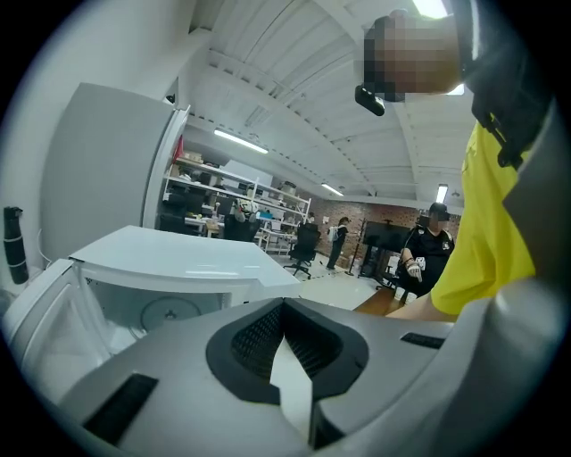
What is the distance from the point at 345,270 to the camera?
4.035 meters

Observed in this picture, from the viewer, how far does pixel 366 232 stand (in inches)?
154.00

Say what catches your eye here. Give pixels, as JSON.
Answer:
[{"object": "open microwave", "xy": [152, 268]}]

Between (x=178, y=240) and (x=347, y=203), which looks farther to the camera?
(x=347, y=203)

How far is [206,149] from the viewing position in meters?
2.927

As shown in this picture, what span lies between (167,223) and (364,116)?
3.236m

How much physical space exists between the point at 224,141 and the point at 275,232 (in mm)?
2720

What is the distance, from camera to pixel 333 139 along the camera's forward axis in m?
2.315

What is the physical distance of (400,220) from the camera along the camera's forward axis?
3.497 metres

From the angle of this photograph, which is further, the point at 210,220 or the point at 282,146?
the point at 282,146

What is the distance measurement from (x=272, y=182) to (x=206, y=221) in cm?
330.1

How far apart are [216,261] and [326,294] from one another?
2.534m

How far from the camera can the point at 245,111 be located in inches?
77.15

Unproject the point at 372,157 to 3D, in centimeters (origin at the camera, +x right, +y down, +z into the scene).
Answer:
(187.4, -154.1, 242.1)

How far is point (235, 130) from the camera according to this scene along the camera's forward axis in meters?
2.685

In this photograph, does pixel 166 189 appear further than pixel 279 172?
No

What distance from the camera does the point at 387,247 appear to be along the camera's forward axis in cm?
346.8

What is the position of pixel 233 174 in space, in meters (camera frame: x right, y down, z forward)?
(-1.180, -1.227, 2.813)
